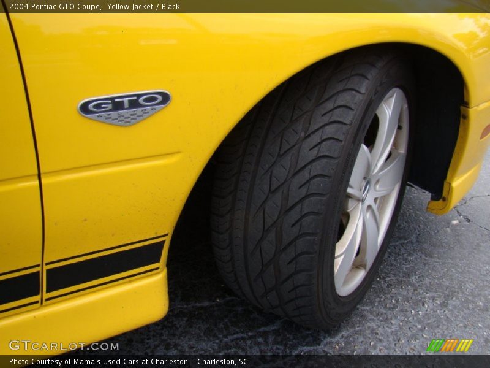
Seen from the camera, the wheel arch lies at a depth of 1.76 metres.
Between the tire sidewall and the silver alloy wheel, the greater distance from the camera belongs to the silver alloy wheel.
